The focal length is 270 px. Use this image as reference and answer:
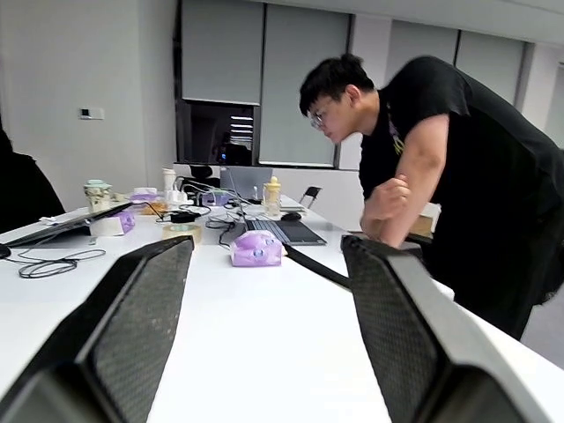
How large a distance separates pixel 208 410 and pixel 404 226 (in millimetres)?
559

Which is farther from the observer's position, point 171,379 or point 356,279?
point 171,379

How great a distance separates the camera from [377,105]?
83.1 centimetres

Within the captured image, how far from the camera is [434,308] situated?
0.057 metres

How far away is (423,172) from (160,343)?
674mm

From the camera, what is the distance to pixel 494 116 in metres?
0.626

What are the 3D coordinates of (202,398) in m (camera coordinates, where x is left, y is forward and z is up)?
(0.074, 0.278, -0.177)

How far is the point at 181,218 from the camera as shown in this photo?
3.540 ft

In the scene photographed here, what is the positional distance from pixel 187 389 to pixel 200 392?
0.051 ft

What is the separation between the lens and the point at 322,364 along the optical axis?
332 millimetres

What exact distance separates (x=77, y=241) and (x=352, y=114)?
90.2 centimetres

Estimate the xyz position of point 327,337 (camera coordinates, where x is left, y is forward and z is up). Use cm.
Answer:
(-7.7, 38.7, -15.9)

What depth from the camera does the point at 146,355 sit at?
0.228 feet

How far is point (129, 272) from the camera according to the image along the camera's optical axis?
0.068 meters

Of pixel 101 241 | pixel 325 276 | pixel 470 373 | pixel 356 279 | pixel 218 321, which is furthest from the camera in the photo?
pixel 101 241

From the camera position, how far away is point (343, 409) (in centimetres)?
27.1

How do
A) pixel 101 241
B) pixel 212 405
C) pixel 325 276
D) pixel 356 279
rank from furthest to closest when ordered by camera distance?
pixel 101 241 > pixel 325 276 > pixel 212 405 > pixel 356 279

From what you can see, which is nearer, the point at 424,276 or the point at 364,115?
the point at 424,276

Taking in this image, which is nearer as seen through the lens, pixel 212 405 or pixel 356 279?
pixel 356 279

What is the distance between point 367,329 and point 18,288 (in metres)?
0.647

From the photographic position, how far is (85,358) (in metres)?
0.049

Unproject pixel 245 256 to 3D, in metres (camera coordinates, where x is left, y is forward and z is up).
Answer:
(0.067, 0.626, -0.069)

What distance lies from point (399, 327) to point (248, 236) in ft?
1.957
